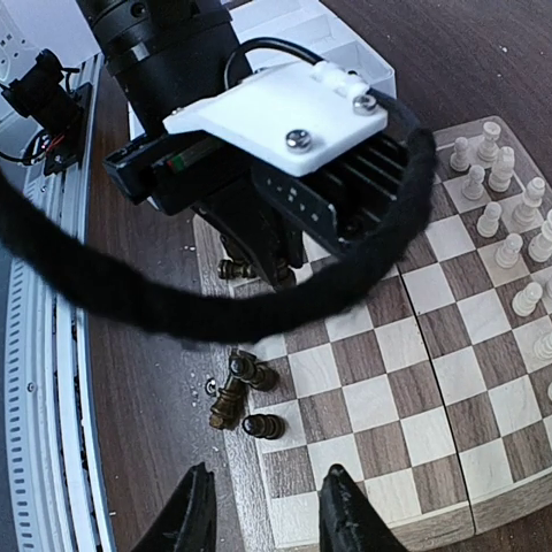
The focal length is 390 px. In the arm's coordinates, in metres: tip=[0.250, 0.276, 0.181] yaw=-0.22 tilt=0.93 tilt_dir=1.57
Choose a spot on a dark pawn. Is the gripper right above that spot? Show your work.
Dark pawn: pixel (262, 426)
Spot straight below the gripper: (337, 468)
Offset right in the image ≈ -0.035 m
Offset up in the image ≈ 0.027 m
Image right, in the arm's axes = (cos(yaw), sin(yaw)) = (cos(-0.22), sin(-0.22)) = (0.976, -0.218)
Image up, in the arm's axes = (-sin(yaw), cos(yaw)) = (0.218, 0.976)
Move = offset right × image right + offset up × image up = -0.035 × (0.976, -0.218) + 0.027 × (0.218, 0.976) = (-0.028, 0.034) m
New position = tip + move = (0.250, 0.276) + (-0.028, 0.034) = (0.222, 0.310) m
Distance to move = √((-0.028)² + 0.034²) = 0.044 m
Lined up (within 0.02 m)? 0.044 ≥ 0.02, so no
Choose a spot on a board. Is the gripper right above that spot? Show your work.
Board: pixel (416, 390)
Spot straight below the gripper: (337, 468)
Offset right in the image ≈ 0.055 m
Offset up in the image ≈ 0.043 m
Image right, in the arm's axes = (cos(yaw), sin(yaw)) = (cos(-0.22), sin(-0.22)) = (0.976, -0.218)
Image up, in the arm's axes = (-sin(yaw), cos(yaw)) = (0.218, 0.976)
Move = offset right × image right + offset up × image up = 0.055 × (0.976, -0.218) + 0.043 × (0.218, 0.976) = (0.063, 0.030) m
New position = tip + move = (0.250, 0.276) + (0.063, 0.030) = (0.313, 0.306) m
Distance to move = √(0.063² + 0.030²) = 0.070 m
Lined up (within 0.02 m)? 0.070 ≥ 0.02, so no
